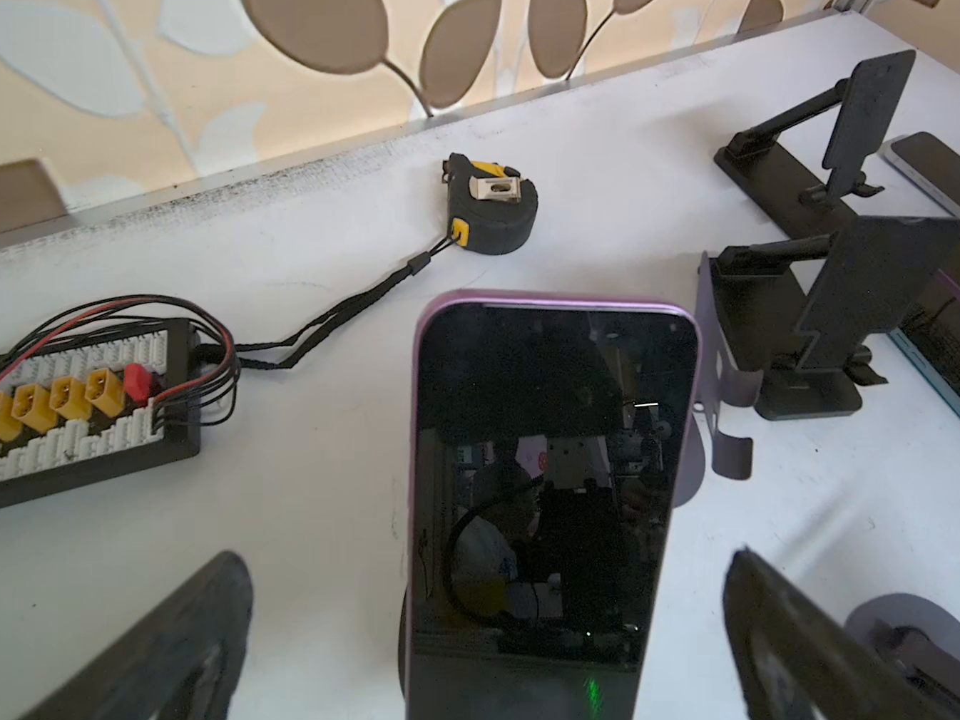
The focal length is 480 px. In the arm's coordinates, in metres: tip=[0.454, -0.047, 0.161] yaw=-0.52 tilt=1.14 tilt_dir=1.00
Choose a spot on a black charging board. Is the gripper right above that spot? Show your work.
Black charging board: at (7, 420)
Spot straight below the gripper: (468, 617)
Offset right in the image ~ -0.205 m
Offset up in the image ~ 0.080 m
Image right, in the arm's axes = (cos(yaw), sin(yaw)) = (cos(-0.52), sin(-0.52)) = (0.868, -0.497)
Image up, in the arm's axes = (-sin(yaw), cos(yaw)) = (0.497, 0.868)
Move = offset right * image right + offset up * image up = -0.205 * (0.868, -0.497) + 0.080 * (0.497, 0.868) = (-0.138, 0.171) m
New position = tip + move = (0.454, -0.047) + (-0.138, 0.171) = (0.316, 0.124) m
Distance to move = sqrt((-0.138)**2 + 0.171**2) = 0.220 m
Lined up (within 0.02 m)? 0.220 >= 0.02, so no
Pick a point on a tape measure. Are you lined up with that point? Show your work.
Tape measure: at (492, 213)
Spot straight below the gripper: (468, 617)
Offset right in the image ~ 0.016 m
Offset up in the image ~ 0.219 m
Image right, in the arm's axes = (cos(yaw), sin(yaw)) = (cos(-0.52), sin(-0.52)) = (0.868, -0.497)
Image up, in the arm's axes = (-sin(yaw), cos(yaw)) = (0.497, 0.868)
Move = offset right * image right + offset up * image up = 0.016 * (0.868, -0.497) + 0.219 * (0.497, 0.868) = (0.123, 0.182) m
New position = tip + move = (0.454, -0.047) + (0.123, 0.182) = (0.577, 0.135) m
Distance to move = sqrt(0.123**2 + 0.182**2) = 0.220 m
Lined up (within 0.02 m)? 0.220 >= 0.02, so no
